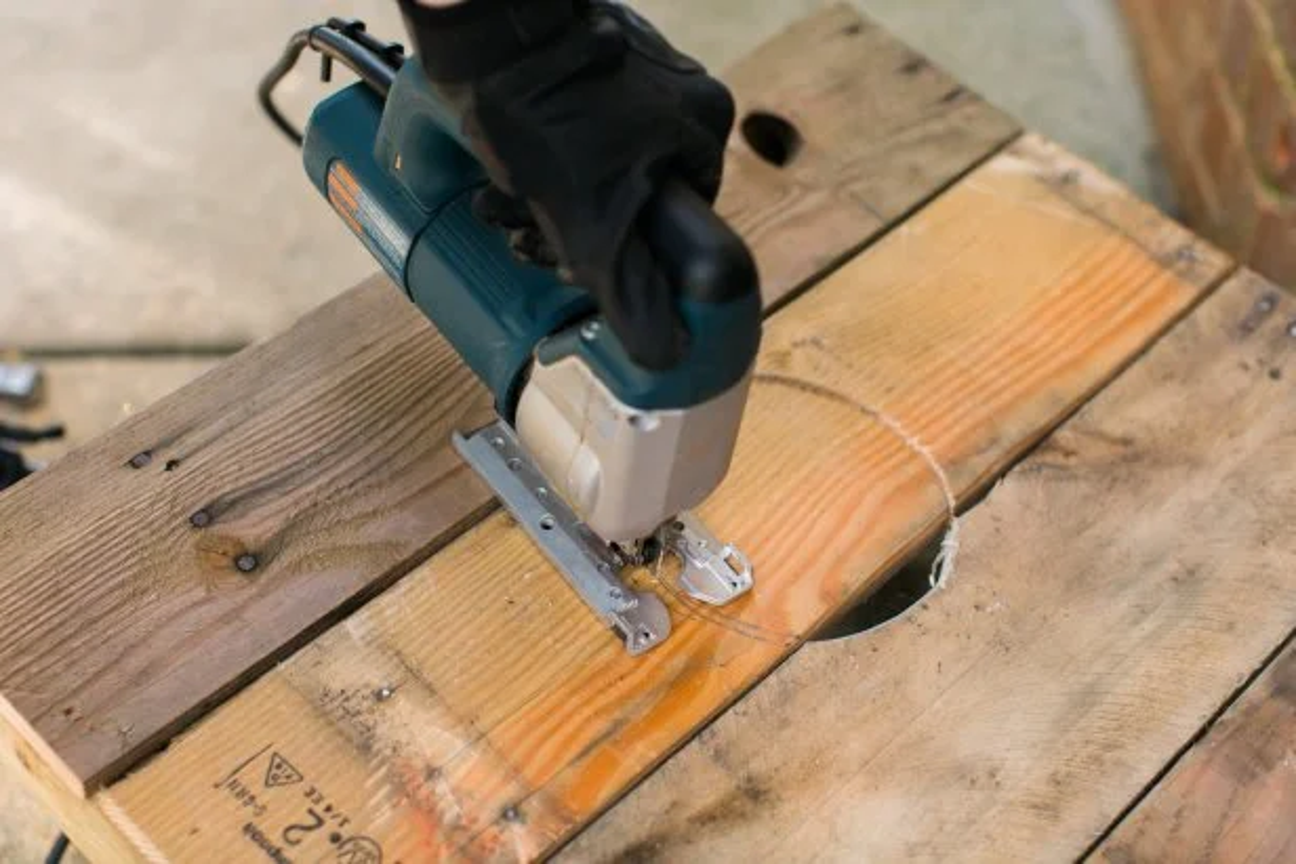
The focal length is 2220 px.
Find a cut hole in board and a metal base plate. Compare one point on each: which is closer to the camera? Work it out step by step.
Cut hole in board: at (886, 598), depth ≈ 91.4 cm
Metal base plate: at (594, 553), depth ≈ 82.2 cm
Comparison: 82.2 < 91.4
Closer: metal base plate
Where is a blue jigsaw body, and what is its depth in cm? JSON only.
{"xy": [480, 270], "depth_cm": 77.6}
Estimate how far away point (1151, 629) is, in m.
0.83
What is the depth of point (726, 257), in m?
0.68
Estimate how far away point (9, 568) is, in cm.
81.7
